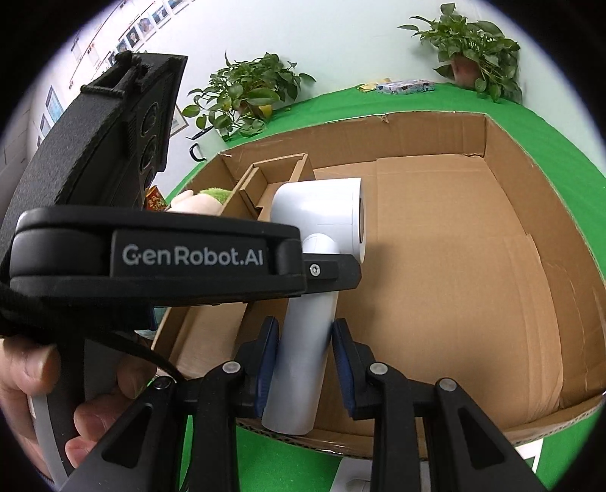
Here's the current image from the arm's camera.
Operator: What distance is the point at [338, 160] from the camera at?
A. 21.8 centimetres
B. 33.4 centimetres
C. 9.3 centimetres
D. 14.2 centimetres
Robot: B
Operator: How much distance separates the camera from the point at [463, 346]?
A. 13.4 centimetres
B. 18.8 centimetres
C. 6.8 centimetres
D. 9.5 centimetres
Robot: A
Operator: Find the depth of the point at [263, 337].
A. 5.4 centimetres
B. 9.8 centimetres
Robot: B
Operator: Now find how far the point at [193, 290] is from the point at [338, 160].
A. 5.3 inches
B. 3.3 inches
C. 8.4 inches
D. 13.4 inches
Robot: D
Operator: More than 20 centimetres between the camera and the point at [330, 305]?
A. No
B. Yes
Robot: A
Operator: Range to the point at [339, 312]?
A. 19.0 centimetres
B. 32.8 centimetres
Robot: A
